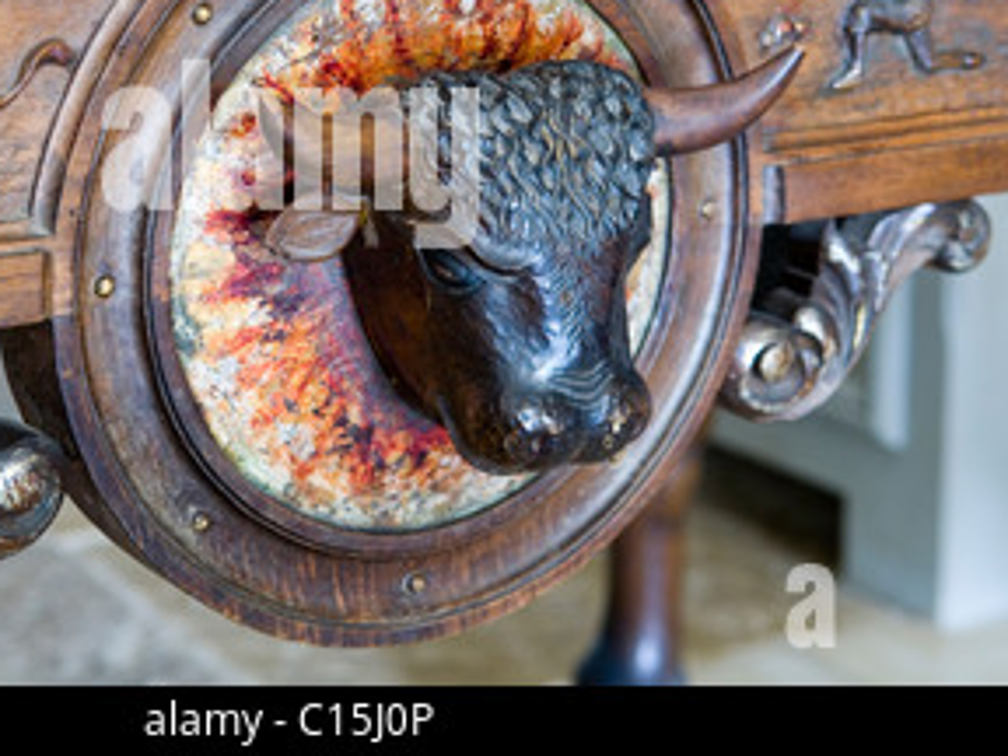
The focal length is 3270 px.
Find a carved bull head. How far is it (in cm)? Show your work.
Position in the image: (519, 250)
Edge pixels: (414, 397), (631, 82)
Apparent size = sqrt((631 - 414)^2 + (397 - 82)^2) = 383 px
True size: about 13.9 cm
Distance = focal length * true size / apparent size = 3270 * 13.9 / 383 = 118.7 cm
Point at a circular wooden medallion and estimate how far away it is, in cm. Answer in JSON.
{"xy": [271, 341], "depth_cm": 123.7}
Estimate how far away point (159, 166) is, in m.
1.183
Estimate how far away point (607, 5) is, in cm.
128.0
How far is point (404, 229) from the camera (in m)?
1.201
